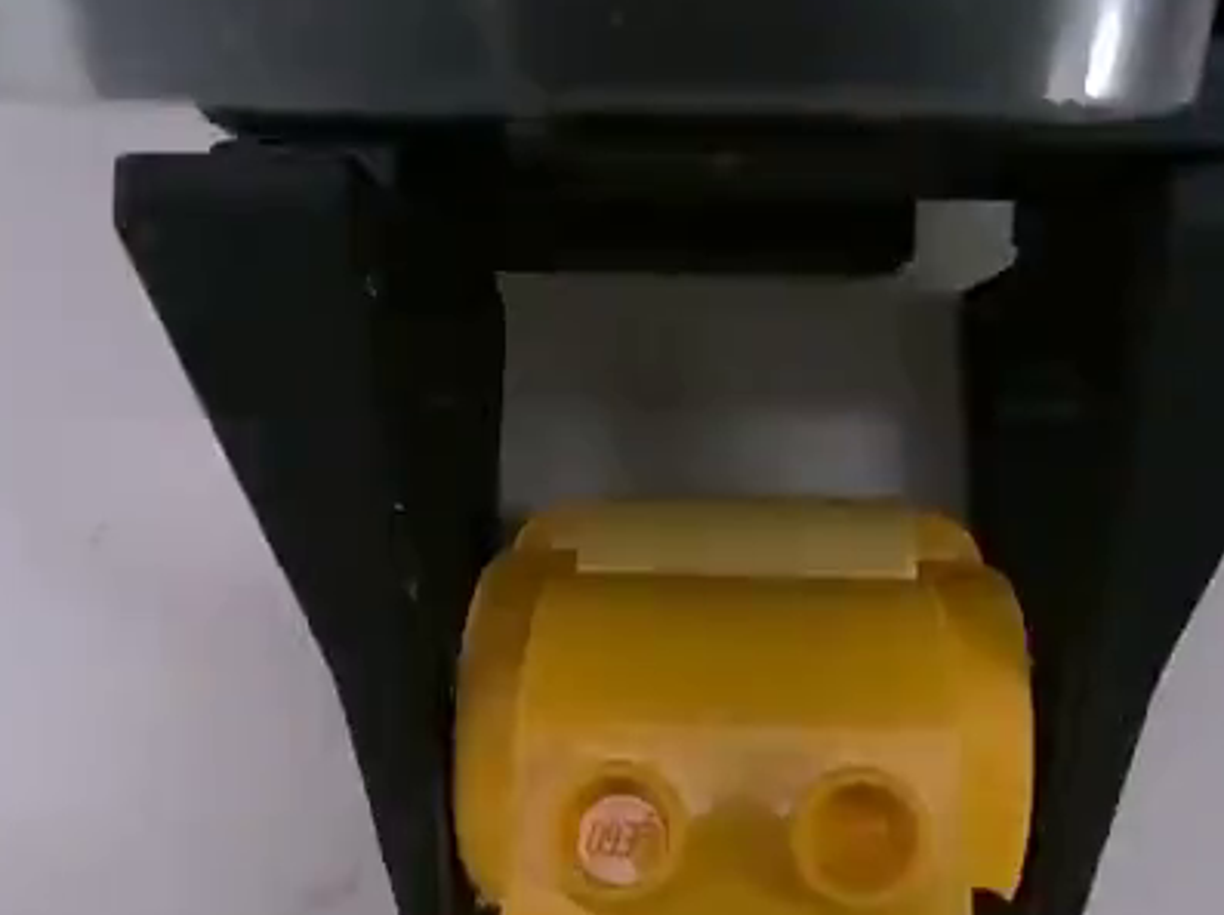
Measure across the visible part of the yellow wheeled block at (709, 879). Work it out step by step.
Real span ≈ 4.2 cm
Opposite edges: (473, 879), (1015, 879)
Span in pixels = 1015 − 473 = 542 px
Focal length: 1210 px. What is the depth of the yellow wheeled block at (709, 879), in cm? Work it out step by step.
Distance from the camera = focal length × real span / span in pixels = 1210 × 4.2 / 542 = 9.4 cm
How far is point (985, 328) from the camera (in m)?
0.15
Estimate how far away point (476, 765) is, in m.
0.10
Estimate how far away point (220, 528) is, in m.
0.15
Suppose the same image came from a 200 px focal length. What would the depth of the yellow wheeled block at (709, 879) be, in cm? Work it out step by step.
Distance from the camera = focal length × real span / span in pixels = 200 × 4.2 / 542 = 1.5 cm
